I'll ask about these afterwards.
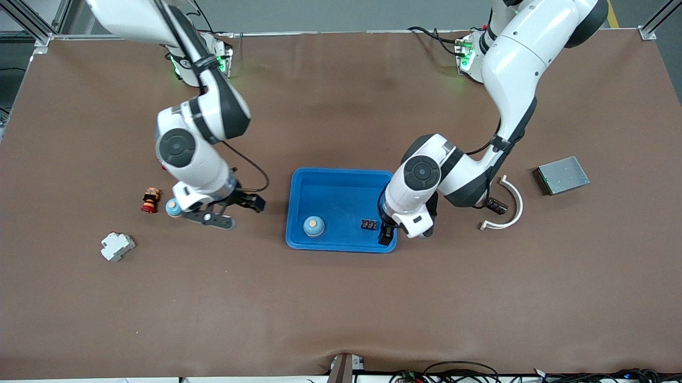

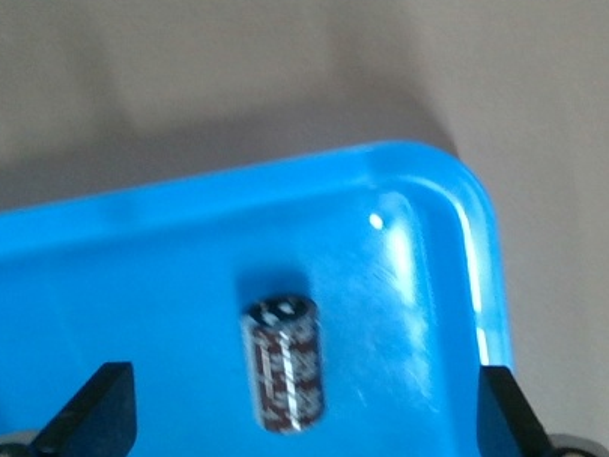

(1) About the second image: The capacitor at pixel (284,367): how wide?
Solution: The span of the capacitor at pixel (284,367) from edge to edge is 2.7 centimetres.
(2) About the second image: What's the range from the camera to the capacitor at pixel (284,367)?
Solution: The distance from the camera to the capacitor at pixel (284,367) is 21.8 centimetres.
